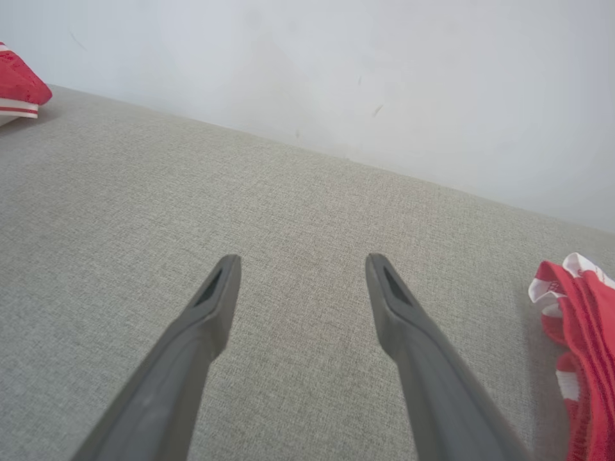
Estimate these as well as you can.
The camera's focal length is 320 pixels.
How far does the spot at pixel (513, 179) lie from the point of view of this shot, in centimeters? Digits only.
41.6
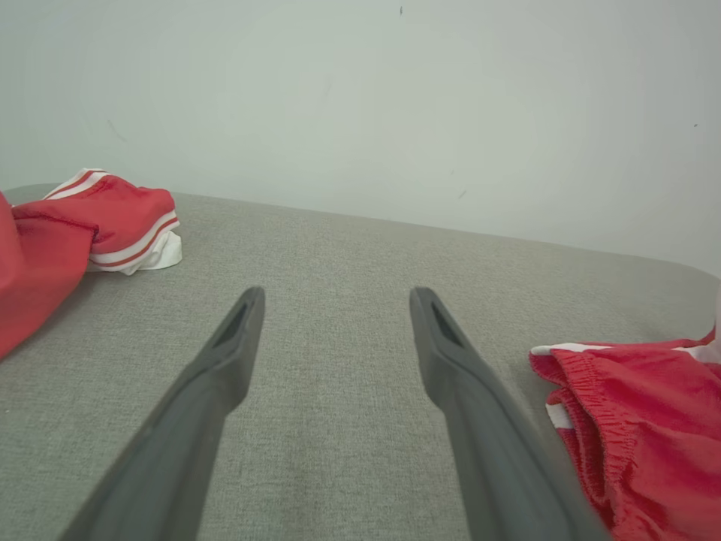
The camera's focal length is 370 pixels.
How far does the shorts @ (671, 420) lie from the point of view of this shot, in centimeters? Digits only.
21.6
